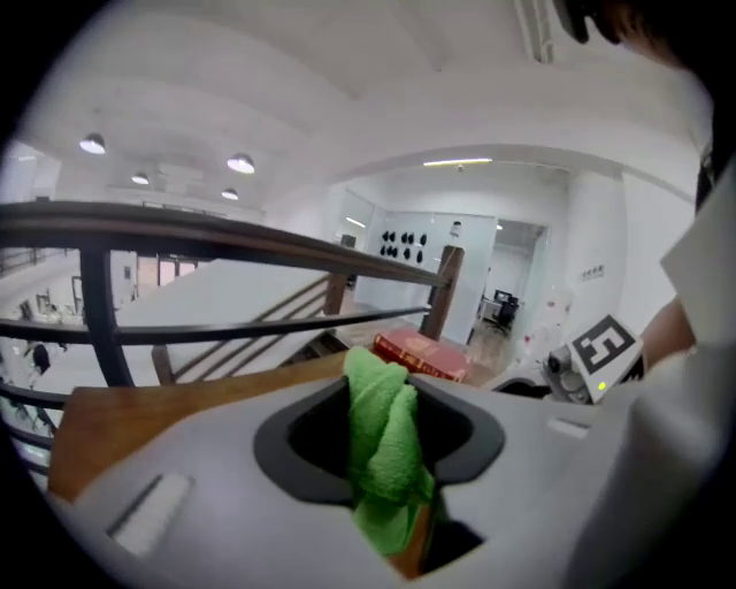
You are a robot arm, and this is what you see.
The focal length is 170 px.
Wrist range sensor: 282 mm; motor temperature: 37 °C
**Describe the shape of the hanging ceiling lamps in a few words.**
Rounded domes

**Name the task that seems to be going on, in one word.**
Wiping

**I need to know which is nearer the camera, the spot located at 376,402 or pixel 225,181.**
the spot located at 376,402

**what's the real distance pixel 225,181 to the spot located at 376,402**
around 563 cm

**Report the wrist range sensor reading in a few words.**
282 mm

**depth of pixel 426,140**
around 128 cm

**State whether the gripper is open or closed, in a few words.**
Closed on an object

**Range to pixel 373,300?**
around 399 cm

